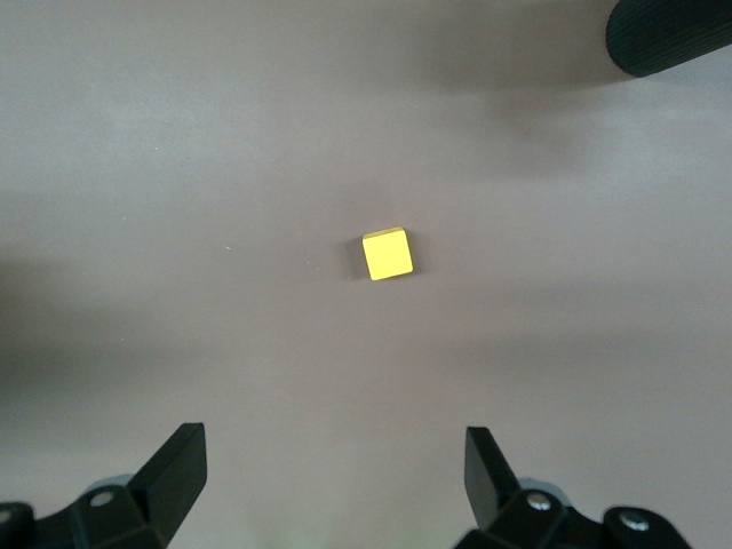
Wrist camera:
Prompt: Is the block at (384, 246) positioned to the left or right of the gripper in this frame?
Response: right

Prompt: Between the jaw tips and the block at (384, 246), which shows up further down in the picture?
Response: the jaw tips

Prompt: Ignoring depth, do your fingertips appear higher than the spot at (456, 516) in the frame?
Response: yes

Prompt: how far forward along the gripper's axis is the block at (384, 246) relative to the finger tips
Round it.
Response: 35 cm

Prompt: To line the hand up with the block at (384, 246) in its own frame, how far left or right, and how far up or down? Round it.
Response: right by 3 cm, up by 5 cm

